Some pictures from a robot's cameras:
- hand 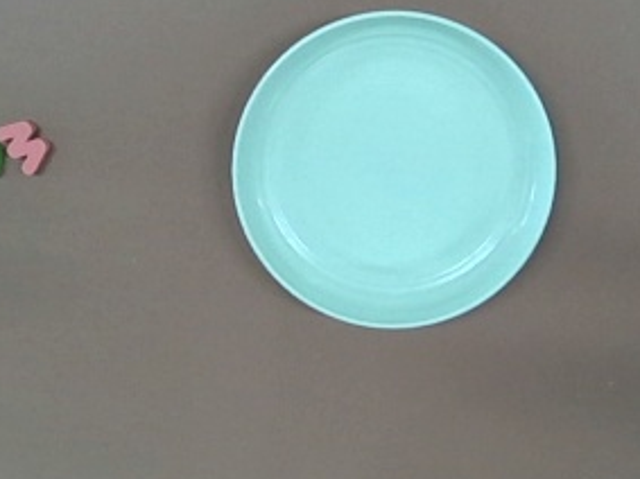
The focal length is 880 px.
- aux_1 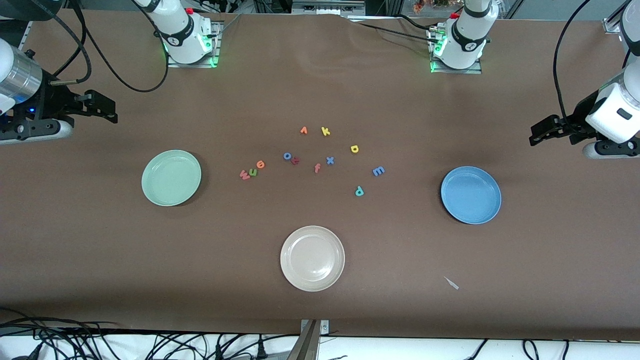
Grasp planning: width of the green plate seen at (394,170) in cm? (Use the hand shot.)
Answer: 19.8
